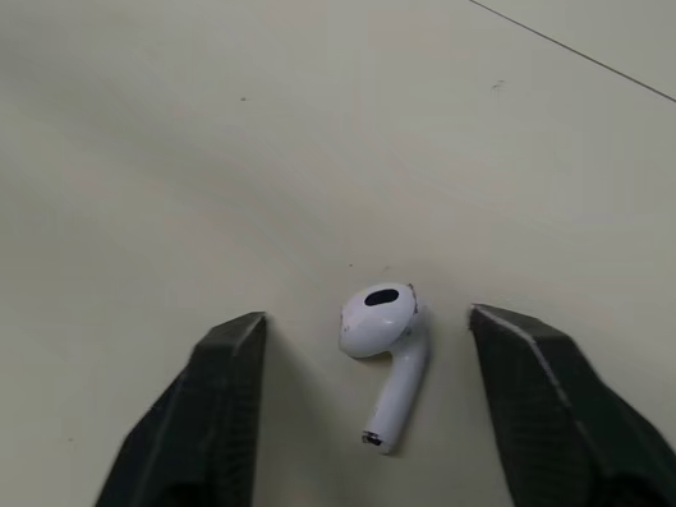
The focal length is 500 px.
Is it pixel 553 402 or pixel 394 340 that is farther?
pixel 394 340

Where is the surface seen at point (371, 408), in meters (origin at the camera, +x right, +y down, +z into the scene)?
(0.006, 0.030, 0.095)

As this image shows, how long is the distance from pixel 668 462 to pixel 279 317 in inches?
2.74

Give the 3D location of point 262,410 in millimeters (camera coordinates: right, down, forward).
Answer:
(-15, 31, 95)

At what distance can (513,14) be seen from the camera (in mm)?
152

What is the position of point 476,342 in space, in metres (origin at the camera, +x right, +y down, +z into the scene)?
(0.027, 0.018, 0.097)

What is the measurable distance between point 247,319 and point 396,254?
0.035 metres

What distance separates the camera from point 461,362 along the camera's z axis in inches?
3.86

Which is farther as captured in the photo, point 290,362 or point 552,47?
point 552,47

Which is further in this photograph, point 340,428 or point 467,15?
point 467,15

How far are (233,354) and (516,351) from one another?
0.044 m

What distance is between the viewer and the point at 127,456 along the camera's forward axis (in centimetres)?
6.4

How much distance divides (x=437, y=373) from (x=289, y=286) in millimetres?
36

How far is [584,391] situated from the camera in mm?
65

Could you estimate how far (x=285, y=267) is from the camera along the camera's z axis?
0.108 m

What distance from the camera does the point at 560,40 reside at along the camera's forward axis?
0.147 m

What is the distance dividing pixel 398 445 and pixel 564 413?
1.46 inches

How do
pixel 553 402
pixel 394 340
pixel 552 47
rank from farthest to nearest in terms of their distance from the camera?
pixel 552 47 → pixel 394 340 → pixel 553 402

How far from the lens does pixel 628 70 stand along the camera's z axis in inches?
5.52

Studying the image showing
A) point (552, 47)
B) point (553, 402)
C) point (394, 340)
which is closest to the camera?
point (553, 402)

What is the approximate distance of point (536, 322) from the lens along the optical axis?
0.282 ft

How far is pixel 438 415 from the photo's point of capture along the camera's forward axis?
0.094 meters
